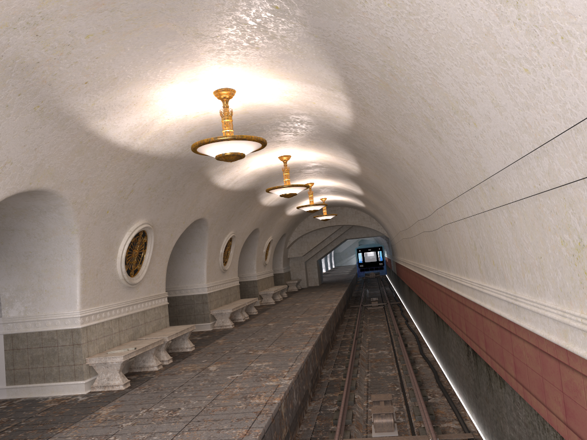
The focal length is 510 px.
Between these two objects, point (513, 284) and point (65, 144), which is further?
point (65, 144)

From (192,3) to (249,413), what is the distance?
4321 mm

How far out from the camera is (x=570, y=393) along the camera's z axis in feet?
10.8

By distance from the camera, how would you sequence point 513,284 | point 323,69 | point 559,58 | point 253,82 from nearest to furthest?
1. point 559,58
2. point 513,284
3. point 323,69
4. point 253,82

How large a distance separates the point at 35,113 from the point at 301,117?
396 centimetres

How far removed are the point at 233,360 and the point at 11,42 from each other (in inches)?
250

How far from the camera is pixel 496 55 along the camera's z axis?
2.65 metres

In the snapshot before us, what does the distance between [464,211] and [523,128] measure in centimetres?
267

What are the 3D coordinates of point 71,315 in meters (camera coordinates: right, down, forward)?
(-3.34, 1.45, 7.65)

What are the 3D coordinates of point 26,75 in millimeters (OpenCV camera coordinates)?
(-2500, -1356, 4762)

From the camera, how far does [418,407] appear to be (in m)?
8.35

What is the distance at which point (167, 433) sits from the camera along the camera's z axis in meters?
5.34

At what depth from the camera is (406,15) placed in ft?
10.5

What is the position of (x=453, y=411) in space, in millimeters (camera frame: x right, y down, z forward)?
(2552, 3054, 8098)

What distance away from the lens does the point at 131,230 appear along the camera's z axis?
29.2ft

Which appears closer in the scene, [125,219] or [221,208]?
[125,219]

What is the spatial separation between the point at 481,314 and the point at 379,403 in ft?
11.5

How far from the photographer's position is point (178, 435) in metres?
5.25

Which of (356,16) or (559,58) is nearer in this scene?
(559,58)

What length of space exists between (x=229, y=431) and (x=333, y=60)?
3893 millimetres

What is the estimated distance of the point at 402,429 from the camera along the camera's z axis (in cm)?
799

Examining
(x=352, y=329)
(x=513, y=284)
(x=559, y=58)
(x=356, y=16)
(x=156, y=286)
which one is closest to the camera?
(x=559, y=58)

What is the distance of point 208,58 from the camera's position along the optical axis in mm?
5658
